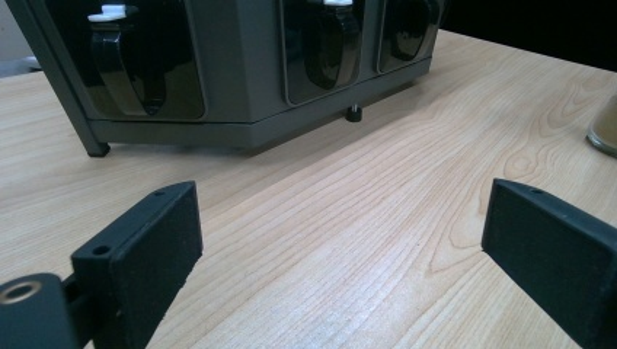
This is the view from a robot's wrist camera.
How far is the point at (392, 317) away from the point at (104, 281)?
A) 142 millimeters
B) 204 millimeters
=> A) 142 millimeters
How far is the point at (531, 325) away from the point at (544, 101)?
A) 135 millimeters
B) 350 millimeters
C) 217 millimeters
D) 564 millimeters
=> B) 350 millimeters
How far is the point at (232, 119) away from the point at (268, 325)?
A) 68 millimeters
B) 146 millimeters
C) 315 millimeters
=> B) 146 millimeters
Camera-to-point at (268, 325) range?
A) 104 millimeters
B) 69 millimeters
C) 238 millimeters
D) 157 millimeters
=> D) 157 millimeters
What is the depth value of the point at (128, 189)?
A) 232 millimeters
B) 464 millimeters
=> A) 232 millimeters
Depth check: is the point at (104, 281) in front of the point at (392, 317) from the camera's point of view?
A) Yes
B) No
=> A) Yes
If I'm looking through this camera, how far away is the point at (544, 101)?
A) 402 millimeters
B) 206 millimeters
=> A) 402 millimeters
